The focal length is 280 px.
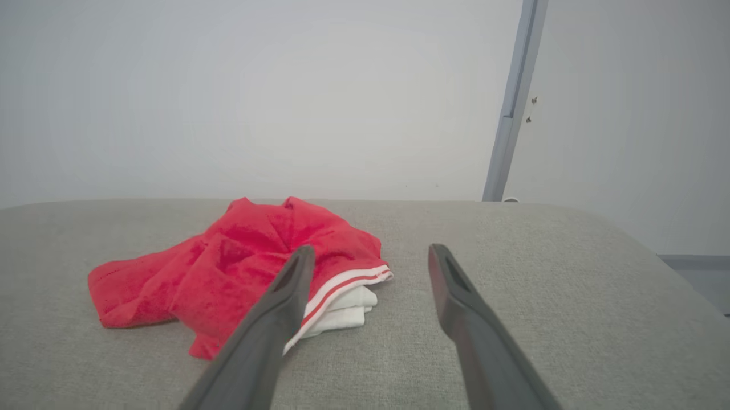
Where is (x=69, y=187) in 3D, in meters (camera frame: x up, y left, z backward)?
(0.035, 0.667, -0.607)

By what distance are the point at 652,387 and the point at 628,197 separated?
647 millimetres

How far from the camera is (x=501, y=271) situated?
0.285 m

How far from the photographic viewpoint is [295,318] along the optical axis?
8.2 centimetres

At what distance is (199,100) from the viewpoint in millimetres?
522

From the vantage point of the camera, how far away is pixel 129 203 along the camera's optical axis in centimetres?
46.8

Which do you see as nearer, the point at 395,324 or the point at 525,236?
the point at 395,324

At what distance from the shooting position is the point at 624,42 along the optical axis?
19.46 inches

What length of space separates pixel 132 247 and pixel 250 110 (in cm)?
30.8

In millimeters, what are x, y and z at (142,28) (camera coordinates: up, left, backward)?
(298, 378, -462)

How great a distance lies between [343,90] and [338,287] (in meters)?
0.409

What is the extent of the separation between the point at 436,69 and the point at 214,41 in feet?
1.284

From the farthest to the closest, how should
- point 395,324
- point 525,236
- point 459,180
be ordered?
point 459,180 > point 525,236 > point 395,324

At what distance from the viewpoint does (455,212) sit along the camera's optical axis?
0.391 metres

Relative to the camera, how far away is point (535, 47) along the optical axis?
0.503 metres

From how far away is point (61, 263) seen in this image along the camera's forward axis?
1.059ft

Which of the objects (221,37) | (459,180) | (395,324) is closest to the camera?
(395,324)

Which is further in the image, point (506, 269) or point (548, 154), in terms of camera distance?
point (548, 154)

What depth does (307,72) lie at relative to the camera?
504 mm

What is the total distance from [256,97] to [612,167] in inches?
30.32

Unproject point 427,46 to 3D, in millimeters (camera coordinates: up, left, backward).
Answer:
(274, -112, -489)

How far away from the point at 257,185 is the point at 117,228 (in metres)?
0.259

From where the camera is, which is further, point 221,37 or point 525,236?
point 221,37
